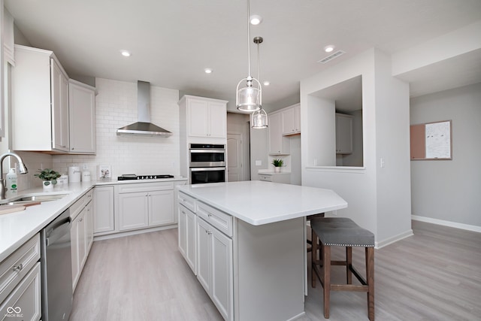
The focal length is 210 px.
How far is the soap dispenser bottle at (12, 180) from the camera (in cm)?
199.5
